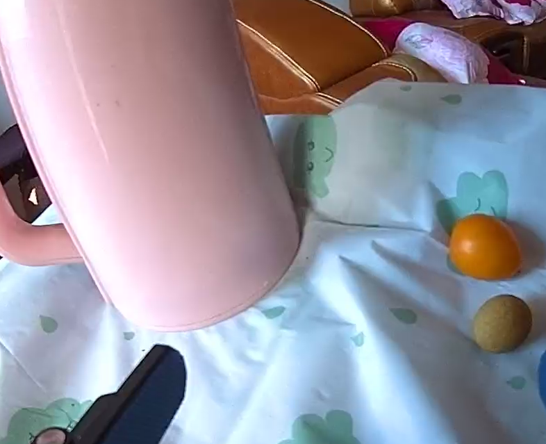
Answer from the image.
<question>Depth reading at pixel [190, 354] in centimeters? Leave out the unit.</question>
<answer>22.1</answer>
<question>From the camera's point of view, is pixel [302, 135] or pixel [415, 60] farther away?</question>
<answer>pixel [415, 60]</answer>
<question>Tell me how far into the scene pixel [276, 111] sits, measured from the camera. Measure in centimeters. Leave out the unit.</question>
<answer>108.4</answer>
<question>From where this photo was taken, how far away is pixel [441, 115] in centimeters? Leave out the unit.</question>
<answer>24.7</answer>
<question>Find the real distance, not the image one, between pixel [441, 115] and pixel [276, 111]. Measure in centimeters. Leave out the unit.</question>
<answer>87.0</answer>
